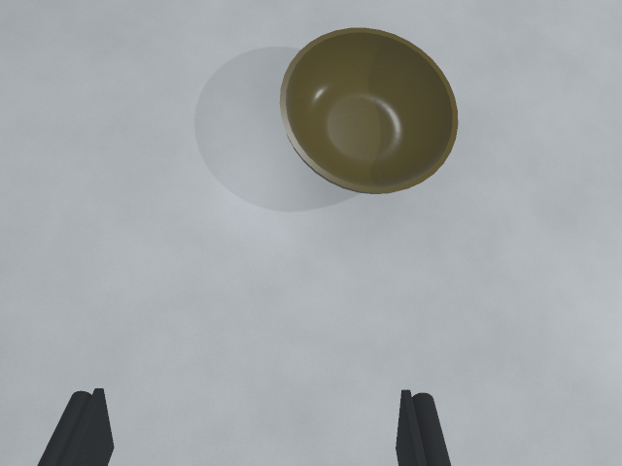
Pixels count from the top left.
pixel [150, 132] depth: 32.0 centimetres.
tool-frame planar TCP move to pixel [567, 75]: 16.9 centimetres right; 0.8 centimetres up.
the bowl seen at [368, 111] forward offset from the fingertips along the gripper's pointing direction: 23.7 centimetres.
Vertical end effector aim correction toward pixel [245, 44] (wrist cam): Up.
pixel [150, 132] lateral displacement from the jaws: 7.0 centimetres left.
